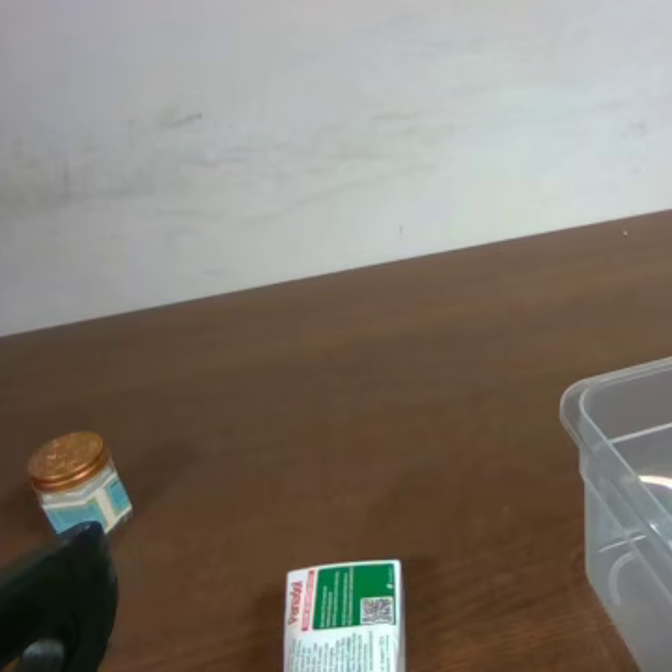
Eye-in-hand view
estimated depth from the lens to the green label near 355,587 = 260 mm
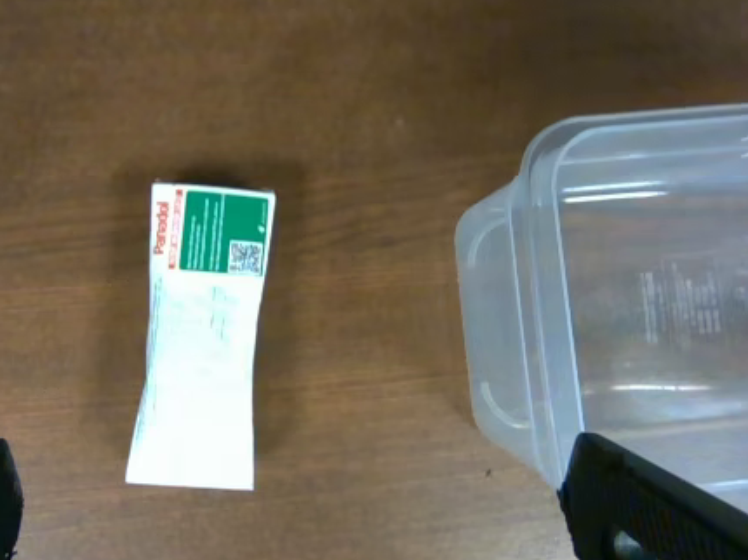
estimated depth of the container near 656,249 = 275 mm
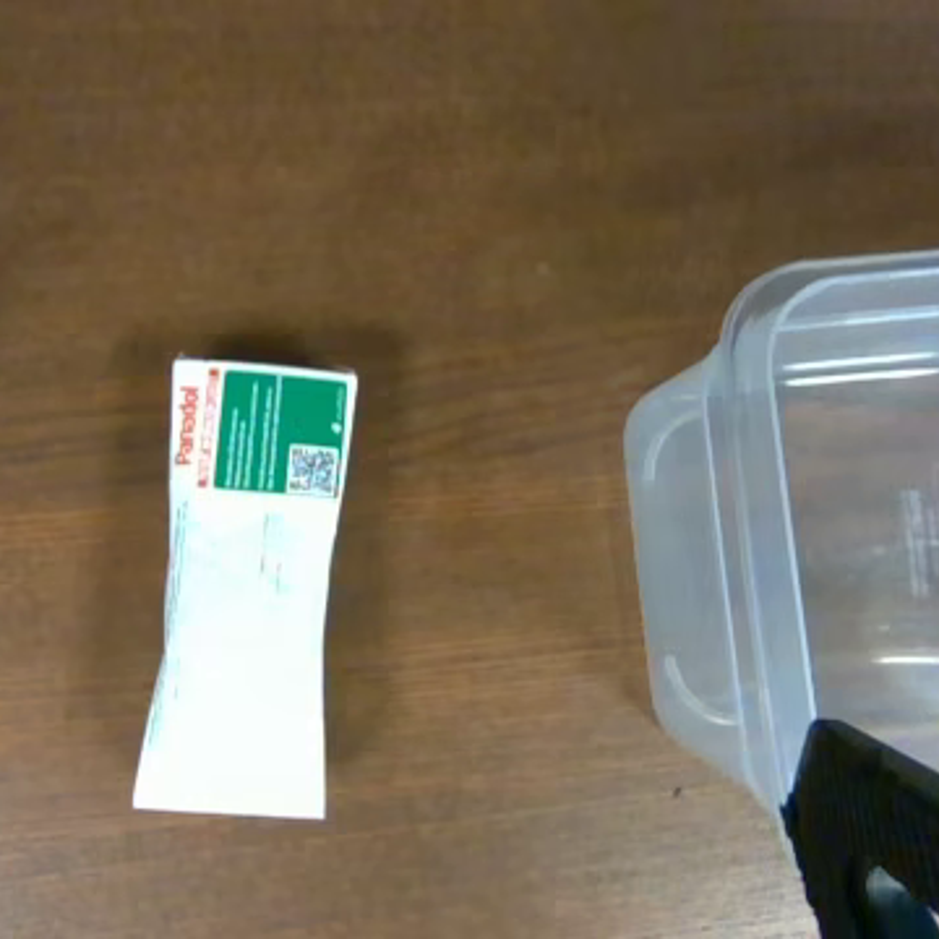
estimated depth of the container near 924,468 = 277 mm
